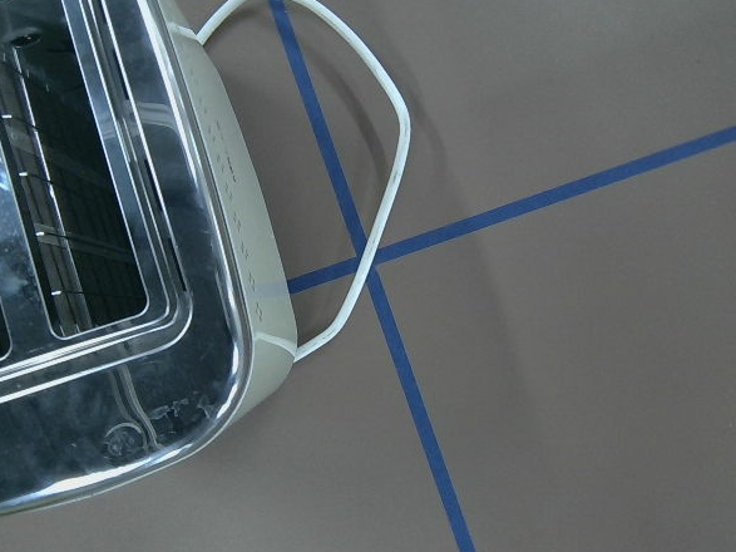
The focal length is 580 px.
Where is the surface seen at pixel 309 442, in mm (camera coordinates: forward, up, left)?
(393, -113, 40)

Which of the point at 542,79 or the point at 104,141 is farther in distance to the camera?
the point at 542,79

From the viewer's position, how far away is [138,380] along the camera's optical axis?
0.213 metres

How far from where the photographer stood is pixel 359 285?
394 millimetres

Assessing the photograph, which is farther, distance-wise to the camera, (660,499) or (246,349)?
(660,499)

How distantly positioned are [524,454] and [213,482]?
210mm

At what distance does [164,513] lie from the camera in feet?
1.283

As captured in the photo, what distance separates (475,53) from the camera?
0.411 meters

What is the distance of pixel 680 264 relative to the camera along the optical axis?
0.399 metres

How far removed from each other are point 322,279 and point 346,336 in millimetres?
43

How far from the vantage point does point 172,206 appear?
0.721 feet

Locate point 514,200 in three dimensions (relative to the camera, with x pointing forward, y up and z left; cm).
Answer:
(40.4, 5.2, -10.1)

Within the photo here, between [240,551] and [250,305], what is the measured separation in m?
0.235

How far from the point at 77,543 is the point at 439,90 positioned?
0.399 metres

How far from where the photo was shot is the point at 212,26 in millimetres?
409

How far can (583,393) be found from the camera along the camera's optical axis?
1.292 ft

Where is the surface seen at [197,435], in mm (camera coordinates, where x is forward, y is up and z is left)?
(214, -59, 63)

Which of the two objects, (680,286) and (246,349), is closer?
(246,349)

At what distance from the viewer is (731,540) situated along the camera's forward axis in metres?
0.386

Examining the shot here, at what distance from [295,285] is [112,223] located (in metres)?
0.126

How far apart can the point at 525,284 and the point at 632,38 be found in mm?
188
